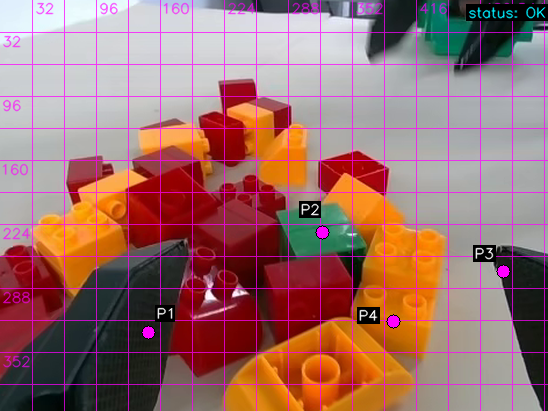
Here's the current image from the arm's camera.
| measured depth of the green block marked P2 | 21 centimetres |
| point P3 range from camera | 10 centimetres |
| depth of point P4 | 17 centimetres |
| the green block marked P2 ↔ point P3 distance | 12 centimetres |
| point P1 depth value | 8 centimetres |
